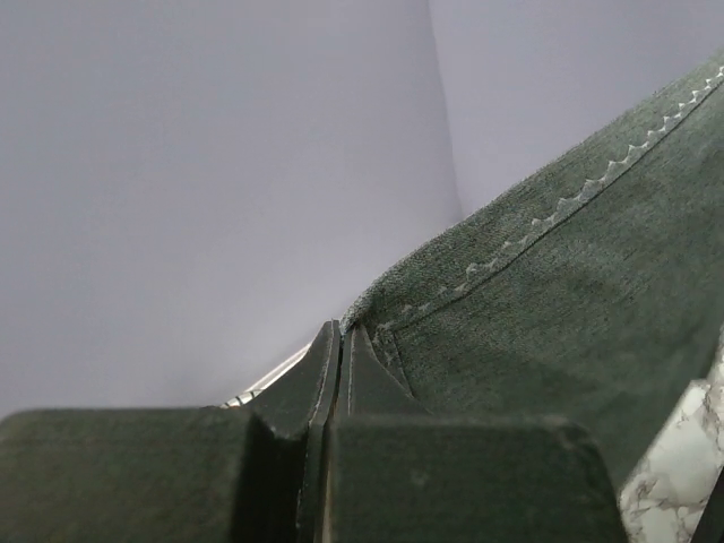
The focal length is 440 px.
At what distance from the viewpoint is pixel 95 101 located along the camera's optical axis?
0.624m

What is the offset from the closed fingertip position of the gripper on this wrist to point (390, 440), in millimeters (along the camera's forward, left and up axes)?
(-117, -8, 7)

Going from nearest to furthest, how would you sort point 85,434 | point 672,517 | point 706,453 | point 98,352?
point 85,434 → point 672,517 → point 706,453 → point 98,352

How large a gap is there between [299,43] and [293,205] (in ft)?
0.965

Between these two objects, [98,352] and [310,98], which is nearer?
[98,352]

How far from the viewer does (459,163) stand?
1148mm

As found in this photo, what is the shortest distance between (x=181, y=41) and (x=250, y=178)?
238 millimetres

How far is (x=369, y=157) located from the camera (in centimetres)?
97.7

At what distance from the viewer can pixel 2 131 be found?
1.865 ft

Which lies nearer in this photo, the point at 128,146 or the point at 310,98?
the point at 128,146

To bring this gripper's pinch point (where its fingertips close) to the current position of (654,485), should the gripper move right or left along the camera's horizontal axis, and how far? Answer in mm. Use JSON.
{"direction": "right", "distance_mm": 393}

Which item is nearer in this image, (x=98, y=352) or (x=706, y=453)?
(x=706, y=453)

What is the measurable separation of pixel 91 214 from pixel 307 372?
697 mm

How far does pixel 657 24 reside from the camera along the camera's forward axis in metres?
0.687

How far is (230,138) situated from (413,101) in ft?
1.487

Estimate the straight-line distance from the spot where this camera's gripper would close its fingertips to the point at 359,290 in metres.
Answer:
0.924

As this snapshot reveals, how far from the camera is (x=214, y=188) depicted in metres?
0.771

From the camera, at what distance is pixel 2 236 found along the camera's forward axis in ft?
1.965

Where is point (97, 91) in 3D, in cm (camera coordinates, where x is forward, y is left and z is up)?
(62.1, 37.9, 26.4)

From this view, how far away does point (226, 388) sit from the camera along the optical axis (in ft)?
2.972

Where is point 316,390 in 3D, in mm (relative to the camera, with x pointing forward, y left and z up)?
(87, 10, -22)

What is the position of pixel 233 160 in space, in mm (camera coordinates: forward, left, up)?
(779, 232, 206)

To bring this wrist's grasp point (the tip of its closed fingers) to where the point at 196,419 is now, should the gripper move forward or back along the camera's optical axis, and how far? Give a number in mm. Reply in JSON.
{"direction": "back", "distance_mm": 116}

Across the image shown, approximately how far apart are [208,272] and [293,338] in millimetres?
259

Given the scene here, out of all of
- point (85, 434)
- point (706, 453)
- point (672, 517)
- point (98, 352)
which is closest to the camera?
point (85, 434)

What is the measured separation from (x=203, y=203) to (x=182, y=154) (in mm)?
87

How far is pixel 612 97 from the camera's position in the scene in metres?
0.793
